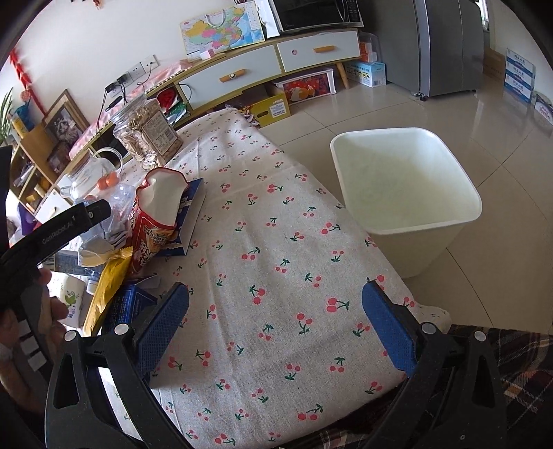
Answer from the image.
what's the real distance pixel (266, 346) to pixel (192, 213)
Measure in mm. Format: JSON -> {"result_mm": 172}
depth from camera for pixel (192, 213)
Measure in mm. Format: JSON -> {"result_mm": 242}
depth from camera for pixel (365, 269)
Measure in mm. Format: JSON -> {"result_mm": 161}
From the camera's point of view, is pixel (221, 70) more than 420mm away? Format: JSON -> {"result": true}
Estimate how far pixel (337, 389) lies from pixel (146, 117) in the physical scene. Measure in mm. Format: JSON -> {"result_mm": 462}
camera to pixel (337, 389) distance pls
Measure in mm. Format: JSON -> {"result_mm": 111}
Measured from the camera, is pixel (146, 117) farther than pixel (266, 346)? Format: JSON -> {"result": true}
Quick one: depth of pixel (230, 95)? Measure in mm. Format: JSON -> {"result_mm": 856}
